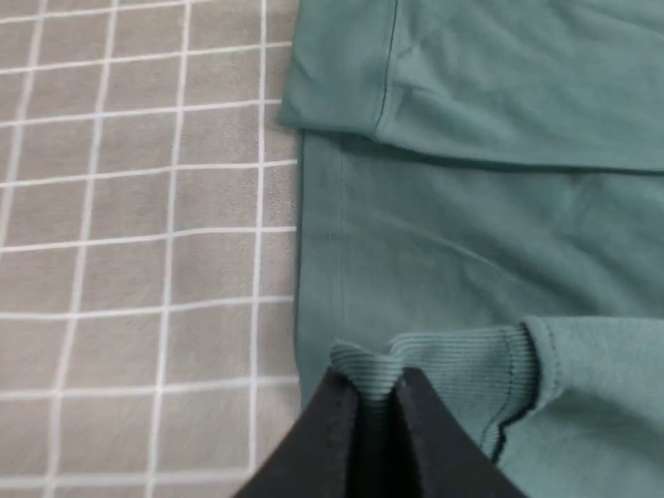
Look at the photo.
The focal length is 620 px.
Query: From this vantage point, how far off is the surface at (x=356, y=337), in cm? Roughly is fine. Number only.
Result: 31
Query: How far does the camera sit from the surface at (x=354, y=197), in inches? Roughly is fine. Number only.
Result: 13
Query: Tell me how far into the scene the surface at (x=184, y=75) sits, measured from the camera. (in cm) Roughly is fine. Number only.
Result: 39
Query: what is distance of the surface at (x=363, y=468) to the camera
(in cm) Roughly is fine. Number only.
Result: 10
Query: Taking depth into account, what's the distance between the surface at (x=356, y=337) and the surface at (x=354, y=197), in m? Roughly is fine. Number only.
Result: 0.08
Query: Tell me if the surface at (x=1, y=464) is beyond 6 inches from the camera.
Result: Yes.
